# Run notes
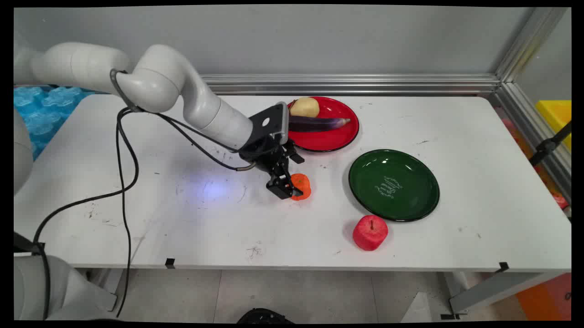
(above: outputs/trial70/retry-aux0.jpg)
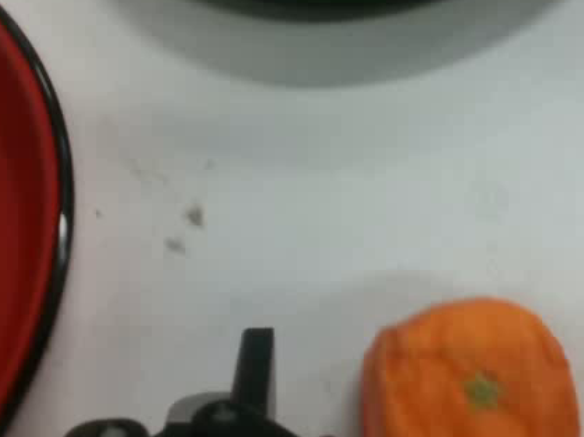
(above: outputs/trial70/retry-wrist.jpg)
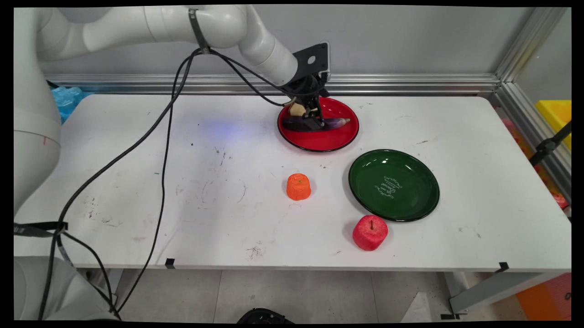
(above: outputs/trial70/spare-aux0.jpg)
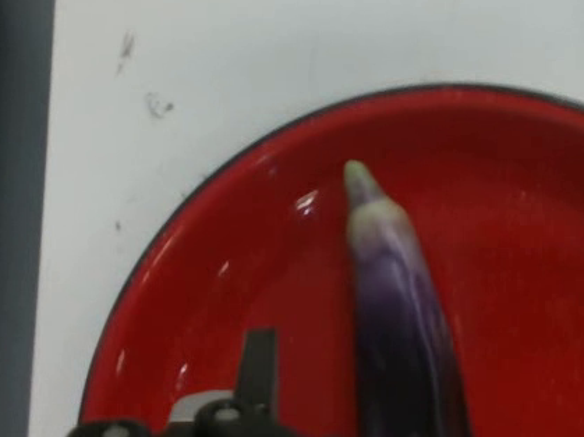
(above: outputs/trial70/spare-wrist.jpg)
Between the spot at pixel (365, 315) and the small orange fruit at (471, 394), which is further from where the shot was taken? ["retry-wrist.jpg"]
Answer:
The spot at pixel (365, 315).
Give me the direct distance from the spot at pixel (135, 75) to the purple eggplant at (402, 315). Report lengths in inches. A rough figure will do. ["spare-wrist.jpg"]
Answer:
7 inches.
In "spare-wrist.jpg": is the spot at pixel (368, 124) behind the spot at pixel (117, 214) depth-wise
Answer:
No.
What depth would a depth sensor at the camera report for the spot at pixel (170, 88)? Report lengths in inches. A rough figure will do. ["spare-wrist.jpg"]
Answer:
14 inches.
